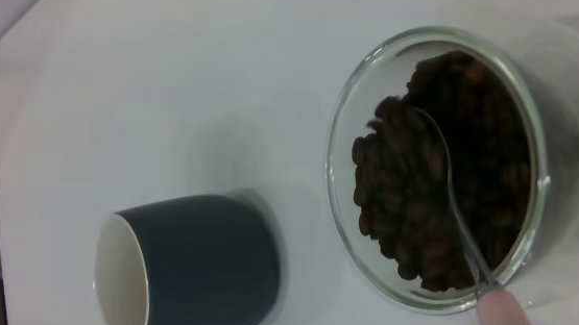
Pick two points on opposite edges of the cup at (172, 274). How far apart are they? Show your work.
Physical size ≈ 11.4 cm
Edge pixels: (94, 287), (277, 258)
Size in the image = √((277 - 94)² + (287 - 258)²) = 185 px
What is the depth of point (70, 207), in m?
0.677
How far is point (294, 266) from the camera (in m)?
0.380
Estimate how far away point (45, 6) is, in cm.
68.8
